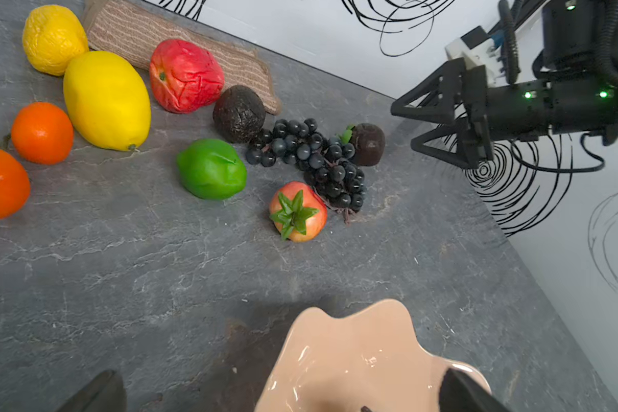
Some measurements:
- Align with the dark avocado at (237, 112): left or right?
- Left
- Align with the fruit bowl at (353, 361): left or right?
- Right
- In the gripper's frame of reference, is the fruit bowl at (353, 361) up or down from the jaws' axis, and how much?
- Down: 15.6 cm
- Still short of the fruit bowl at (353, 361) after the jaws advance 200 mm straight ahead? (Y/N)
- N
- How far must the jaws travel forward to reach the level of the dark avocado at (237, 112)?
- 30.3 cm
